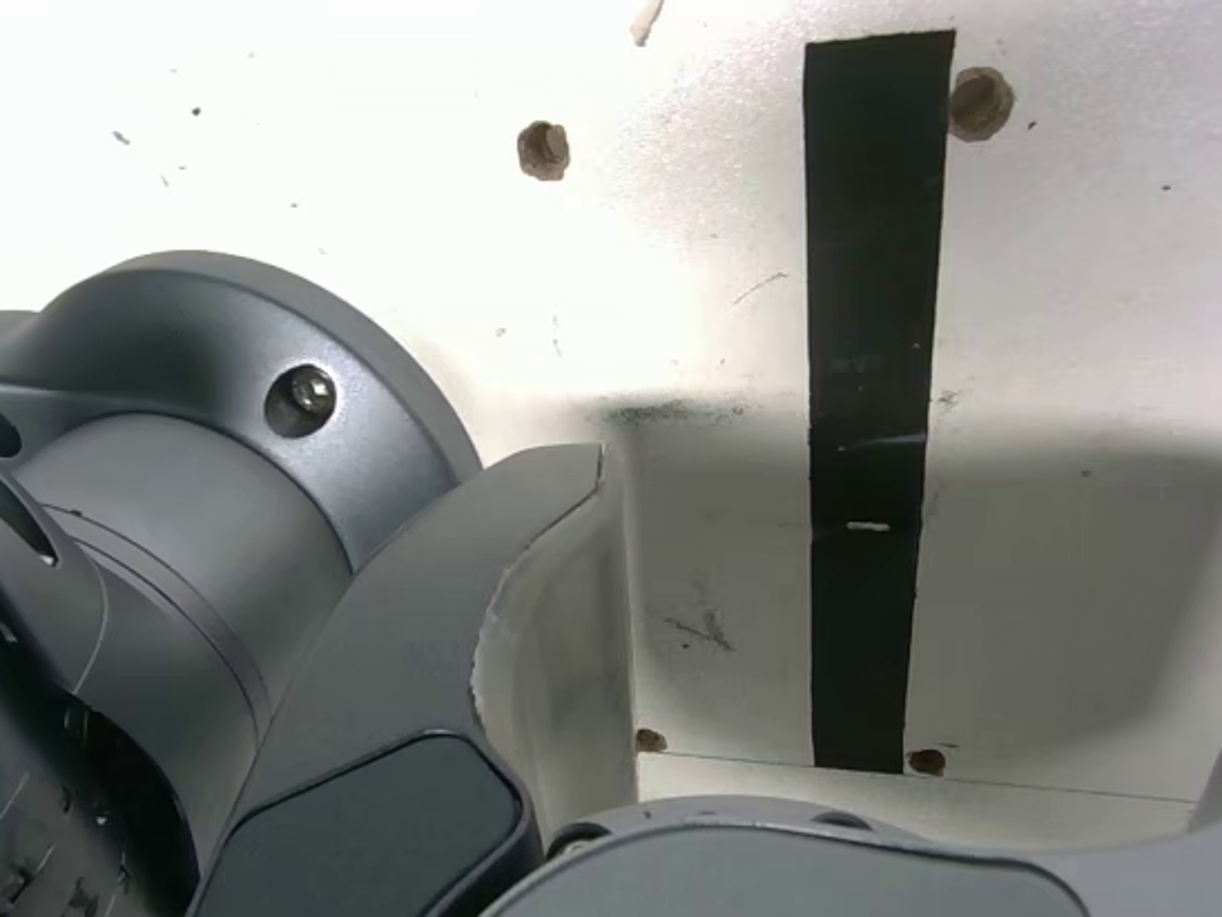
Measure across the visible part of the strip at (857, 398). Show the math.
Real span ≈ 2.0 cm
Opposite edges: (811, 395), (929, 403)
Span in pixels = √((929 - 811)² + (403 - 395)²) = 118 px
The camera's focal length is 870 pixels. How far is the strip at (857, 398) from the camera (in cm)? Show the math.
Distance from the camera = focal length × real span / span in pixels = 870 × 2.0 / 118 = 14.7 cm
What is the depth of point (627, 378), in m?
0.157
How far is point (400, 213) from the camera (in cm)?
14.8
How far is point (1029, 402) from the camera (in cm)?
14.3
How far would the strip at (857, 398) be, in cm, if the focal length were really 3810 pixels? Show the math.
Distance from the camera = focal length × real span / span in pixels = 3810 × 2.0 / 118 = 64.6 cm
